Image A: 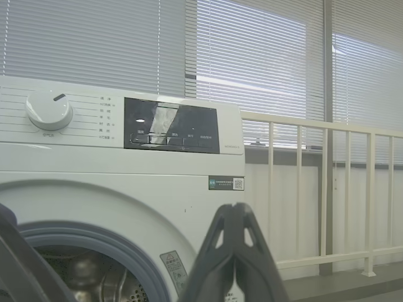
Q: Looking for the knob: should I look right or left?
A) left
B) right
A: A)
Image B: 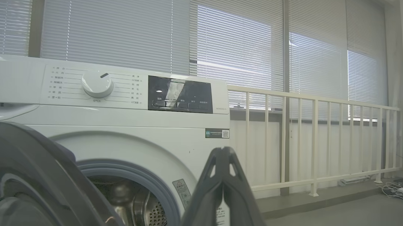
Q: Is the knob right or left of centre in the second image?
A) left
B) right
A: A)
